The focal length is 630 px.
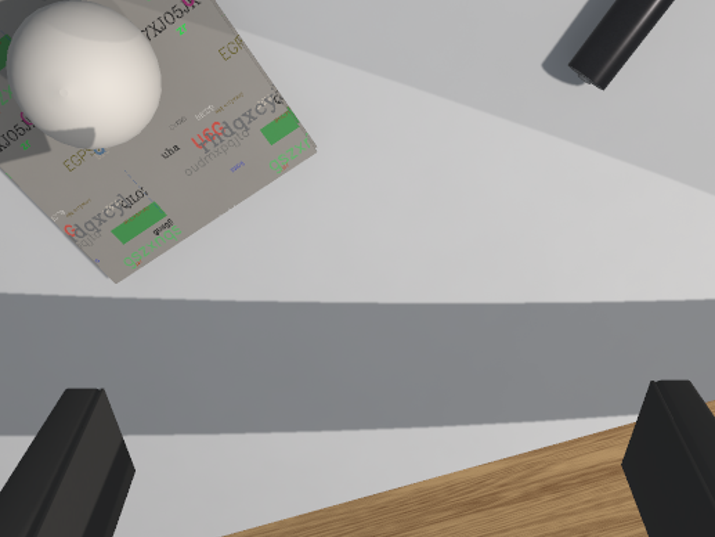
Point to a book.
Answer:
[86, 194]

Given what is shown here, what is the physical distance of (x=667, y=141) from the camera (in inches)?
12.93

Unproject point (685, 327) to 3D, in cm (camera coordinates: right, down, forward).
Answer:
(20.1, 3.6, 38.5)

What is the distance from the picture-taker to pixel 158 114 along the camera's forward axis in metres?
0.295

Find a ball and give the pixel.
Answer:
(83, 74)

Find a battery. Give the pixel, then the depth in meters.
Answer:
(635,13), 0.278 meters

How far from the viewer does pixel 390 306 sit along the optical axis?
1.192ft

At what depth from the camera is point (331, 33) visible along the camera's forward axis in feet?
0.962

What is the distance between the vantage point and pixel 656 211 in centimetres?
34.7

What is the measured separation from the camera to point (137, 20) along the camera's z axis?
0.276m

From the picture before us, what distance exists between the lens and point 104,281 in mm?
344

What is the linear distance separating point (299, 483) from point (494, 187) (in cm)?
23.5

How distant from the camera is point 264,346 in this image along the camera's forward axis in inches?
14.57

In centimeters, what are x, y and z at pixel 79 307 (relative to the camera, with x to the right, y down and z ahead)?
(-15.2, 2.2, 35.0)
